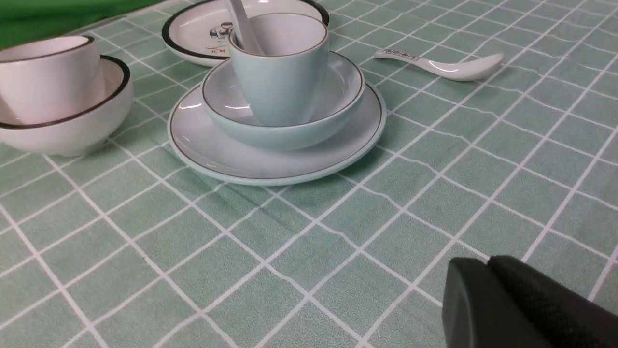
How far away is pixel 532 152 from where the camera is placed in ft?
1.127

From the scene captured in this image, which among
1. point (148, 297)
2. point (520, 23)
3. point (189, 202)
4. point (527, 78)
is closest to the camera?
point (148, 297)

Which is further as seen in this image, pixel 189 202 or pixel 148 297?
pixel 189 202

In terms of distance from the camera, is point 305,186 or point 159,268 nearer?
point 159,268

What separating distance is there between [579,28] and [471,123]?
251 mm

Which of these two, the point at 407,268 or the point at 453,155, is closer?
the point at 407,268

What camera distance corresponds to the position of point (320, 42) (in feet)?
0.996

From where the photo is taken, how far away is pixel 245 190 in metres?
0.323

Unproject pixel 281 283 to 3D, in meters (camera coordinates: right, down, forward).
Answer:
(-0.017, 0.063, 0.261)

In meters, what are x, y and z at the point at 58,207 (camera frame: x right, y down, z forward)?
(-0.183, 0.020, 0.318)

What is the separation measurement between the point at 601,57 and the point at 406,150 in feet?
0.881

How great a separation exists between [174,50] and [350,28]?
211mm

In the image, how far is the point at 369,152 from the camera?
1.152 ft

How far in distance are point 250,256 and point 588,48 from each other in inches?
17.02

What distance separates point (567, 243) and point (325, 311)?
0.159 meters

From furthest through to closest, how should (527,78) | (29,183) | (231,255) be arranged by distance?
(527,78), (29,183), (231,255)

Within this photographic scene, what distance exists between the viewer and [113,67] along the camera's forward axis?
369mm

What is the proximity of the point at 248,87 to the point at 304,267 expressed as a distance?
0.139 meters

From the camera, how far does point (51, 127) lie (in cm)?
30.6

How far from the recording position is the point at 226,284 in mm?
263

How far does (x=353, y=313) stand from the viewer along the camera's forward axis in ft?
0.803

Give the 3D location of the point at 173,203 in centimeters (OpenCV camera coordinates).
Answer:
(-9.9, 1.7, 31.6)

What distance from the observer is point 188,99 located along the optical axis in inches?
15.12
